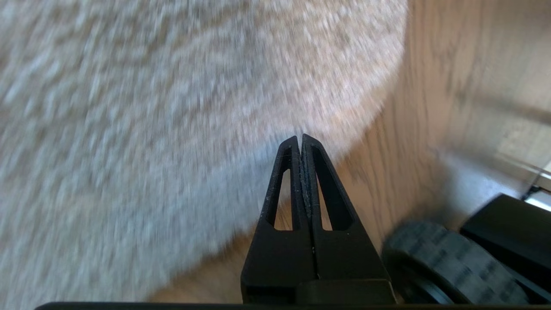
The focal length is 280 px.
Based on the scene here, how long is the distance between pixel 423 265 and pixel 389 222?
4.8 cm

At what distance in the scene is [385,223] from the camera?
0.277m

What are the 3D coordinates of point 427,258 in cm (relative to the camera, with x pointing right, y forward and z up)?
(14.1, 26.1, -9.3)

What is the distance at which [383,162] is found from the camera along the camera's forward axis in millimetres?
225

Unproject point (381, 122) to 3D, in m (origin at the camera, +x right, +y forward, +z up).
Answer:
(0.074, 0.196, 0.026)

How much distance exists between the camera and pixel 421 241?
0.280 m

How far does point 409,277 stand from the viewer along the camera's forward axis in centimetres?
27.9

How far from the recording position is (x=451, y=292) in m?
0.239

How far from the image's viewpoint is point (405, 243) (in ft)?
0.950

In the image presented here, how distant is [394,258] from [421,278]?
3.2cm

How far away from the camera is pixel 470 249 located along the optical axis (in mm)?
252

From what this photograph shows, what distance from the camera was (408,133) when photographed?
0.755 feet

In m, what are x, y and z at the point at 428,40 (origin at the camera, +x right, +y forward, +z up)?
(0.108, 0.196, 0.084)

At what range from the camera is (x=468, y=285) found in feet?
0.752

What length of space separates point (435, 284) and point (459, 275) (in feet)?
0.084
